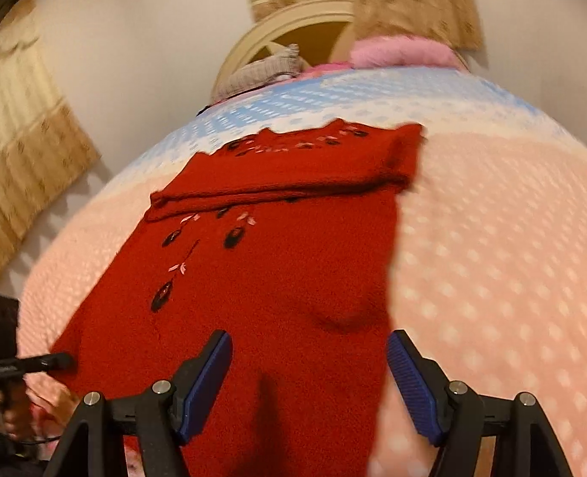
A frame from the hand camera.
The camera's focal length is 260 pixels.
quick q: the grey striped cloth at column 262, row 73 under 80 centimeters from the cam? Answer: No.
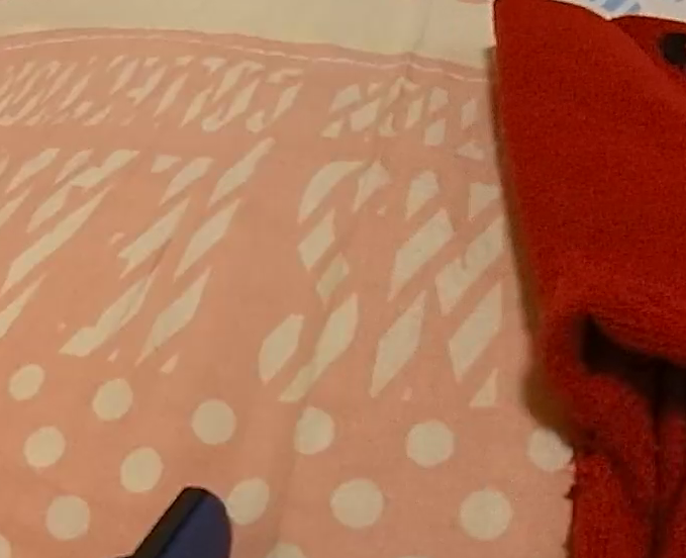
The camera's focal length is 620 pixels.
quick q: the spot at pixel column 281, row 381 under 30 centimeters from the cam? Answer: Yes.
